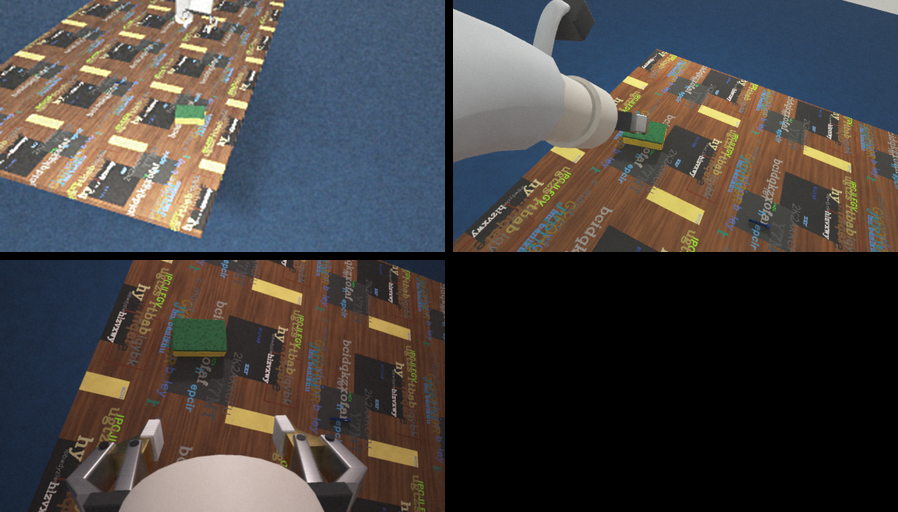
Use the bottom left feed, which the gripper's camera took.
Q: How far apart are the fingertips and the bolt at (346,420)?
A) 21.6 cm
B) 37.9 cm
A: B) 37.9 cm
Q: Is the sponge at (199,338) leftwards compared to the claw?
A) No
B) Yes
A: B) Yes
